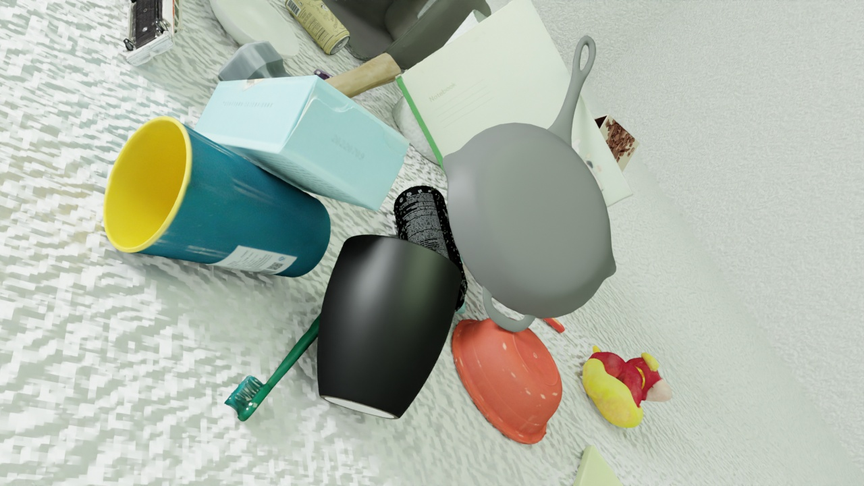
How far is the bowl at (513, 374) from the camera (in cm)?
57.0
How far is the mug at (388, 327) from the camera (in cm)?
41.5
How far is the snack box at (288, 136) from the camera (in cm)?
41.8
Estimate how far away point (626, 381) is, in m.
0.71
